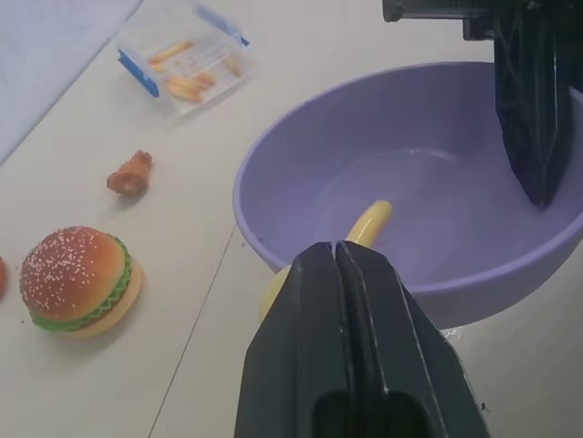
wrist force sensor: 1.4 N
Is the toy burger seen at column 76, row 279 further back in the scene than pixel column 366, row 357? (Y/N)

Y

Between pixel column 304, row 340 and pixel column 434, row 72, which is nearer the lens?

pixel column 304, row 340

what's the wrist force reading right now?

1.4 N

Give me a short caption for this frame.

Gripper at a purple bowl, toy food nearby

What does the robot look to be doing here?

Handling a yellow object at the bowl's rim

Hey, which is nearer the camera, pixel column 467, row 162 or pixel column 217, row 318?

pixel column 467, row 162

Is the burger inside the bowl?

No, it's on the table

